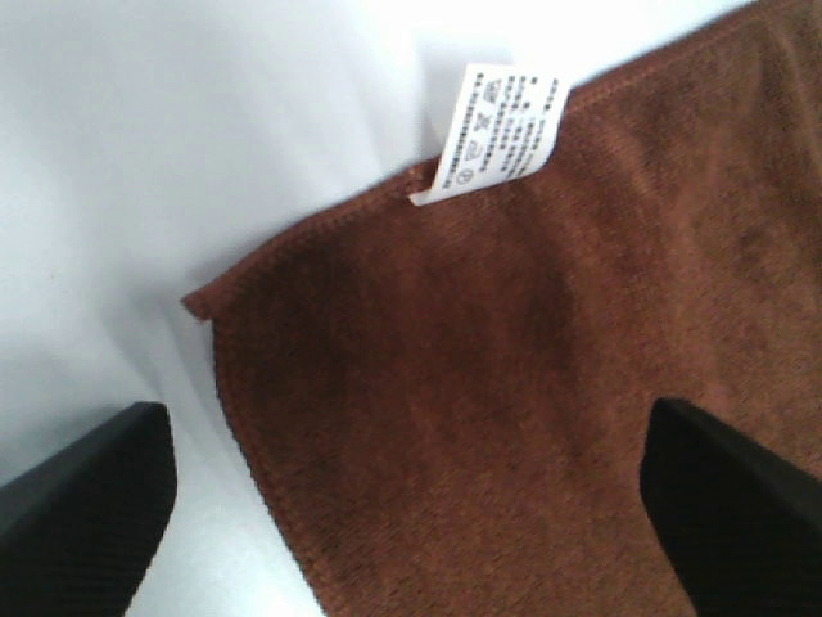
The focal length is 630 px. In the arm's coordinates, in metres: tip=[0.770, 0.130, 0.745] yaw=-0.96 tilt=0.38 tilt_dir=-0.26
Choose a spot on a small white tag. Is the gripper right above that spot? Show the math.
Small white tag: at (501, 140)
Going straight down, the gripper lands at: (383, 418)
Gap right in the image ≈ 0.021 m
Gap up in the image ≈ 0.058 m
Image right, in the arm's axes = (cos(yaw), sin(yaw)) = (cos(-0.96), sin(-0.96)) = (0.574, -0.819)
Image up, in the arm's axes = (-sin(yaw), cos(yaw)) = (0.819, 0.574)
Move = gap right × image right + gap up × image up = 0.021 × (0.574, -0.819) + 0.058 × (0.819, 0.574) = (0.060, 0.016) m
New position = tip + move = (0.770, 0.130) + (0.060, 0.016) = (0.830, 0.146) m
Length of the move = √(0.060² + 0.016²) = 0.062 m
Lined up (within 0.02 m)? 0.062 ≥ 0.02, so no
